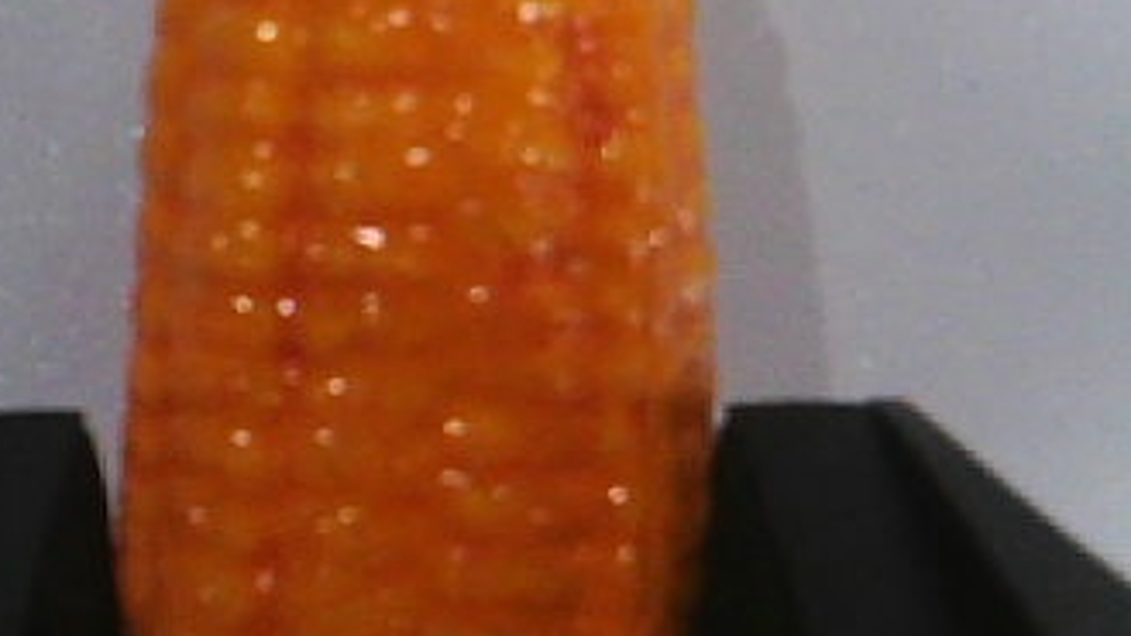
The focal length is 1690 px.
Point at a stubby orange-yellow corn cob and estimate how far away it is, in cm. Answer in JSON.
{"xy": [414, 465], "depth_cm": 10.0}
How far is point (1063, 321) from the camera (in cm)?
13.7
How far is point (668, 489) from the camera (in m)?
0.10
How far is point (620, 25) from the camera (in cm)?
10.6
